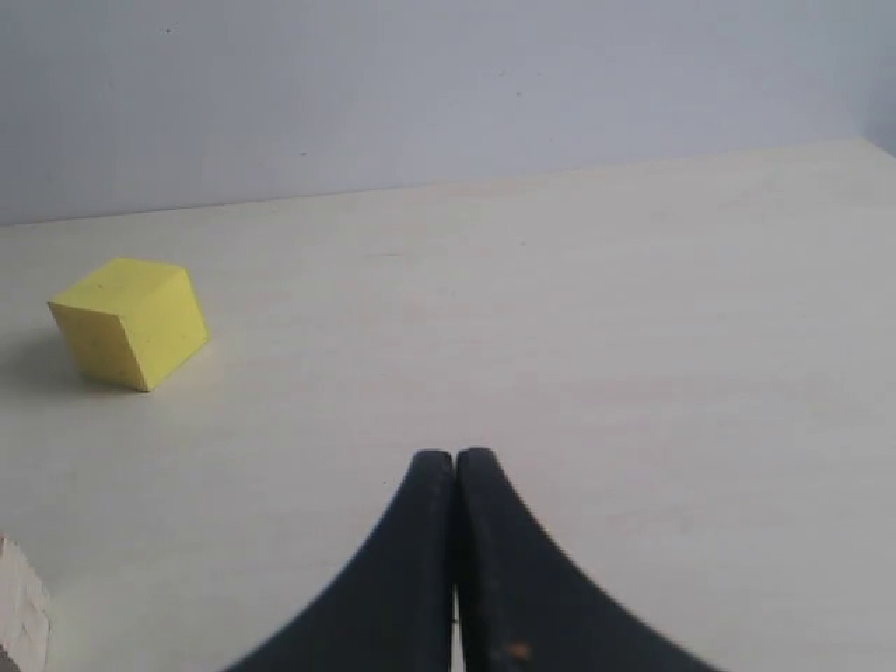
<question>Suppose the yellow cube near <132, 322> were carried across to the other side of the gripper. Would the gripper then be to the left of it, as the camera sees it?</question>
<answer>Yes.</answer>
<question>If the left and right halves of the photo were swapped, would the smallest bare wood cube near <23, 595> end up in the right half?</question>
<answer>Yes.</answer>
